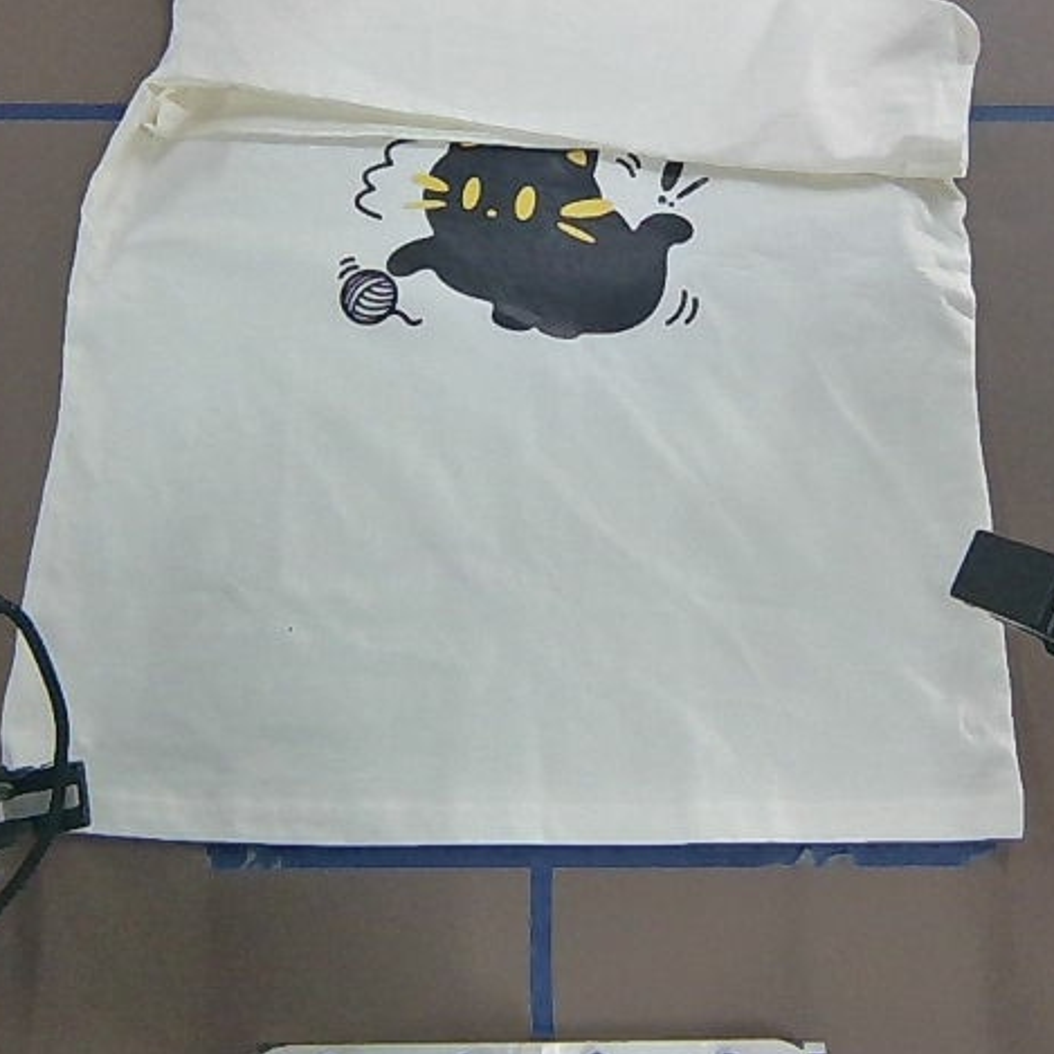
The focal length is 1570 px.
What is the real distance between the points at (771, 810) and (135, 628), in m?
0.33
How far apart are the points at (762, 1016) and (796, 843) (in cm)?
7.9
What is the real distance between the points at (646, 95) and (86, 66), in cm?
32.2
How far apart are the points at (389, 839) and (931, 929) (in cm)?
26.3
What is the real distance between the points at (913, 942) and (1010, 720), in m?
0.12
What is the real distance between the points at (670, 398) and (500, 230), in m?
0.13
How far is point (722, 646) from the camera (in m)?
0.79
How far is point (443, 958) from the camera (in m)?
0.74
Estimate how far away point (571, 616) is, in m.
0.80
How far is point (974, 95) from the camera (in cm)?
89.8
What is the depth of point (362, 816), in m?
0.76
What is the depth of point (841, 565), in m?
0.81
